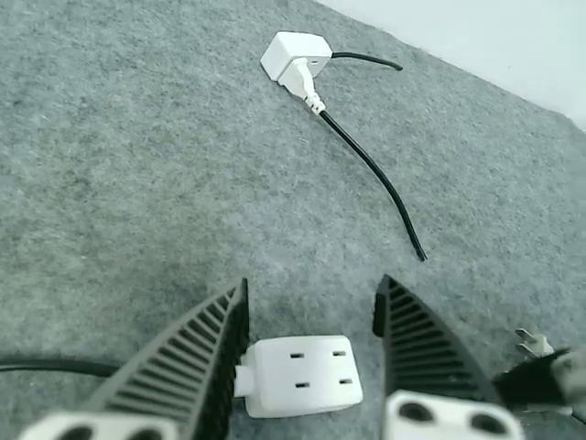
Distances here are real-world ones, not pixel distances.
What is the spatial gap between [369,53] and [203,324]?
381mm

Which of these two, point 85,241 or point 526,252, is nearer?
point 85,241

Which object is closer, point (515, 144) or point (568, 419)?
point (568, 419)

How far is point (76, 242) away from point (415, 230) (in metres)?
0.219

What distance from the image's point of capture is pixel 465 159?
0.402 metres

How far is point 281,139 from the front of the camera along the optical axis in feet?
0.904

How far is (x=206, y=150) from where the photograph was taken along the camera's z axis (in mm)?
237

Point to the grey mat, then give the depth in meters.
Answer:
(137,182), 0.203 meters

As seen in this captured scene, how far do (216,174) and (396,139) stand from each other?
18.6 centimetres

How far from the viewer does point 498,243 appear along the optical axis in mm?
351

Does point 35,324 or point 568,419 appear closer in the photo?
point 35,324

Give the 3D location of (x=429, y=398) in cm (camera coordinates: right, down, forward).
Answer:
(2.6, 3.4, 7.9)

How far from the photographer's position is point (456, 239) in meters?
0.319

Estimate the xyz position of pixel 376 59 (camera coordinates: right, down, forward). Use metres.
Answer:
(0.081, -0.154, 0.394)

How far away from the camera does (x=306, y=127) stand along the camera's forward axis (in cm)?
29.7

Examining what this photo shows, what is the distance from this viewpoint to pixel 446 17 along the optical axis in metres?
0.471

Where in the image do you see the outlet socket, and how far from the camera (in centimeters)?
(302, 374), 17.2 centimeters

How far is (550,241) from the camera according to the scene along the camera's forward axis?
0.405 m

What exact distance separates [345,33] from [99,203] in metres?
0.319
